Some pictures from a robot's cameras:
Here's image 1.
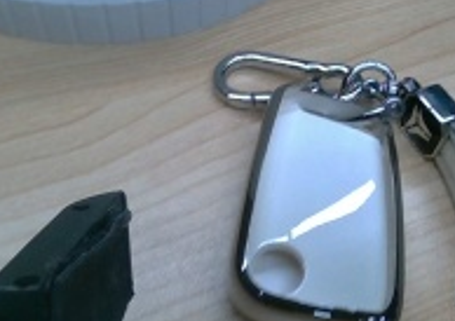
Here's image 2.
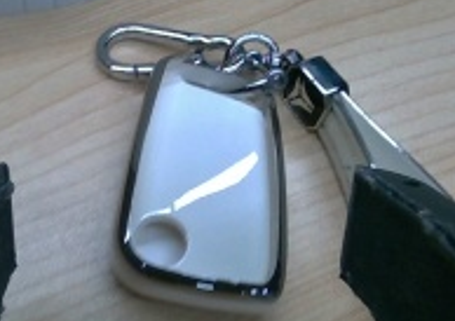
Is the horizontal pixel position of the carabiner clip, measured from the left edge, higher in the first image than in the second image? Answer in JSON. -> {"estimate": "yes"}
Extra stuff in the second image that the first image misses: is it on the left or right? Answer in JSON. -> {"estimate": "right"}
